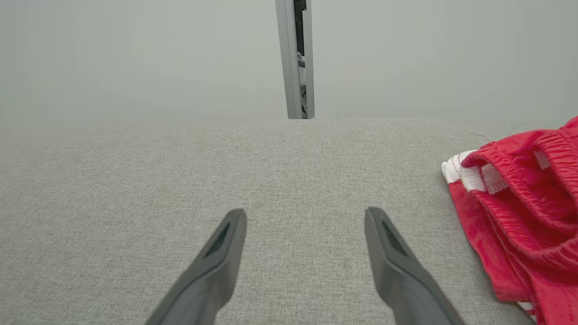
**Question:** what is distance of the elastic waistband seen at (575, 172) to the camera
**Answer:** 15.9 centimeters.

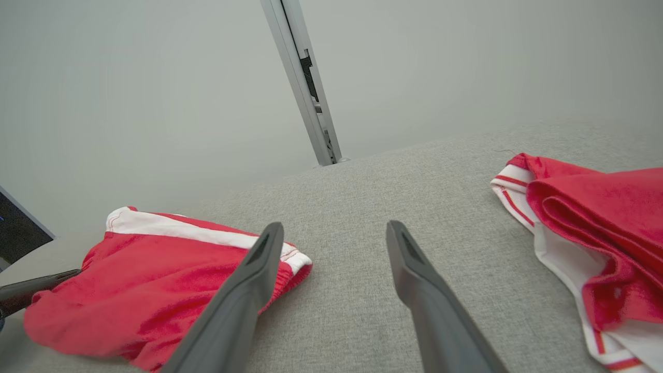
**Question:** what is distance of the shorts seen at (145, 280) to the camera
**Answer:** 21.1 centimeters.

